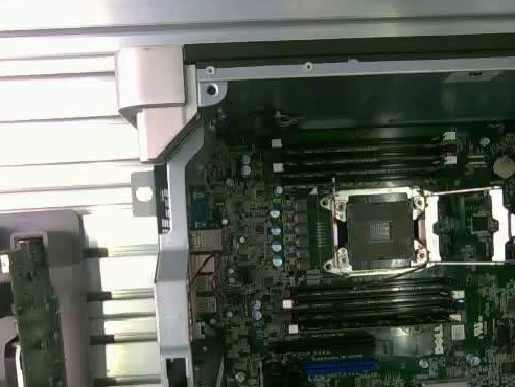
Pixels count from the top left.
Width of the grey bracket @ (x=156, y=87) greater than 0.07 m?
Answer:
no
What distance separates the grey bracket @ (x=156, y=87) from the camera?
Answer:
0.206 m
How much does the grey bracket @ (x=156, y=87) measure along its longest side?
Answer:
0.057 m
